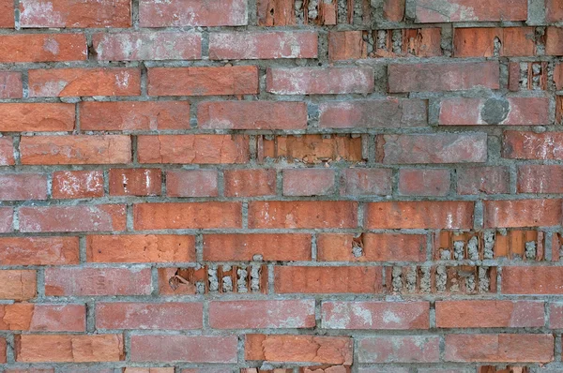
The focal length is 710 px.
Any idea how far the spot at pixel [357, 305] is from the red brick at [84, 82] in m? Number only. 0.80
what depth is the red brick at [84, 82] at
(Unit: m) Number only. 1.61
Depth of the spot at pixel [344, 138] from the viewer in m? Number only. 1.62
distance from camera to the spot at pixel [357, 305] in m? Number only. 1.63
What's the distance between the spot at pixel [344, 138] and the spot at pixel [100, 239] in m? Number only. 0.60
How far does the spot at pixel [100, 239] lie from the point of view of this shot in m? Number only. 1.63
Depth estimate for the spot at pixel [456, 234], please. (Unit: m) Number only. 1.63
